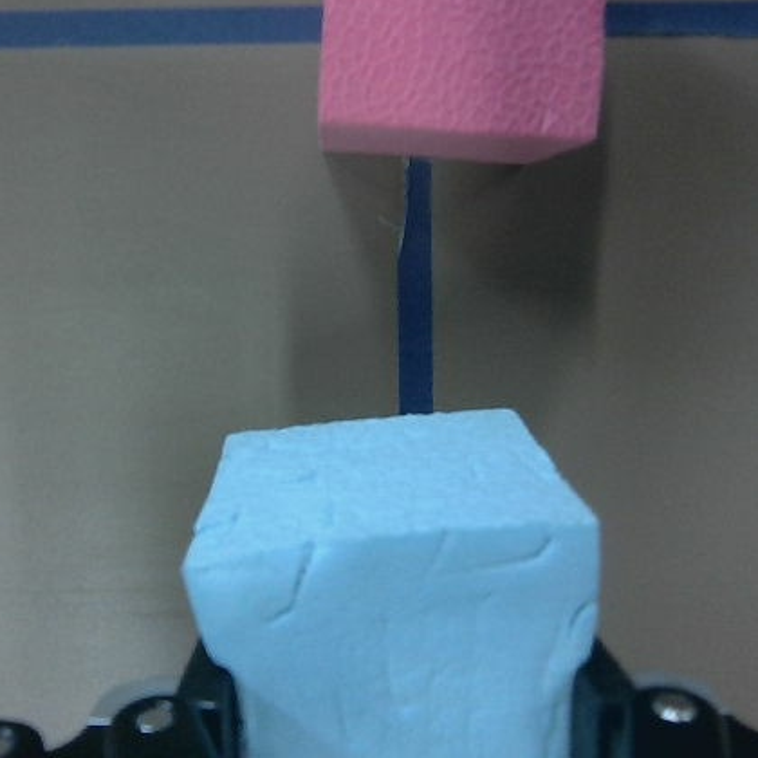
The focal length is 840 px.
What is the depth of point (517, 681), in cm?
12.2
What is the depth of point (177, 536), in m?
0.247
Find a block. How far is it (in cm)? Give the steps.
Location: (392, 573)
Endpoints: (186, 583), (596, 583)
Size in the image = 596 - 186 = 410 px
True size ≈ 5.9 cm
Depth = focal length × true size / size in the image = 840 × 5.9 / 410 = 12.1 cm
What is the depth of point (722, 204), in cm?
23.7
